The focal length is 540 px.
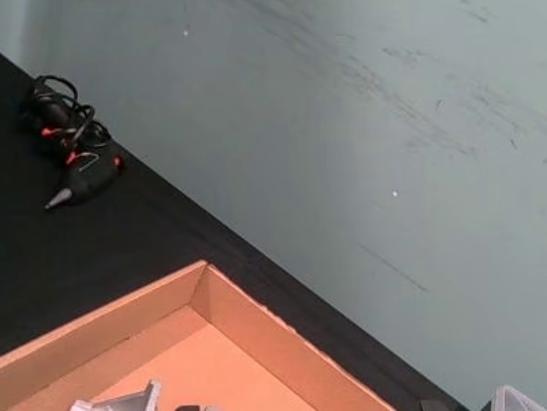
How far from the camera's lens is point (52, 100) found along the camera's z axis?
0.486 meters

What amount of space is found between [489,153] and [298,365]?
421 mm

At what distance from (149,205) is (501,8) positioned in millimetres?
459

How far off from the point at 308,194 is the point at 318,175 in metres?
0.033

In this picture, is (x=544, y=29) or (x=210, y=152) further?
(x=210, y=152)

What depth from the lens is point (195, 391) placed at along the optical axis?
0.332 metres

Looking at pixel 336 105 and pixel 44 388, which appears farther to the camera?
pixel 336 105

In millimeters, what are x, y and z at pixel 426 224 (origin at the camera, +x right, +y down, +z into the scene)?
(202, 26, 714)

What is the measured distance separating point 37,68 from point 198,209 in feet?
2.198

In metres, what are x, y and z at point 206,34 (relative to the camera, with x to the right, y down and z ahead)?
(-0.101, -0.258, 0.825)

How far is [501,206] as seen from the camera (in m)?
0.664

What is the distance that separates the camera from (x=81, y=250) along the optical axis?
0.401 metres

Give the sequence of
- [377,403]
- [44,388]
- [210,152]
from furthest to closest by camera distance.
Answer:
1. [210,152]
2. [377,403]
3. [44,388]

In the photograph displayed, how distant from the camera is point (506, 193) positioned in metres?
0.659

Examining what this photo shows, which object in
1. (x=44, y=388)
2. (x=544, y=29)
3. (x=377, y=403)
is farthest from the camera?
(x=544, y=29)

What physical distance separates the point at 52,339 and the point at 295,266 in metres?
0.577

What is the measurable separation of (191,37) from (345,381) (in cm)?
63.7

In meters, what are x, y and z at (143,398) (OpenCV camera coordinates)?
(-0.066, 0.099, 0.269)

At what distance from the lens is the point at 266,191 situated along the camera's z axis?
2.703 feet

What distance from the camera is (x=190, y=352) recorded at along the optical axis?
14.11 inches

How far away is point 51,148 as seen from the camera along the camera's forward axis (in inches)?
19.37

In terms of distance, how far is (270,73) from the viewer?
78.3cm
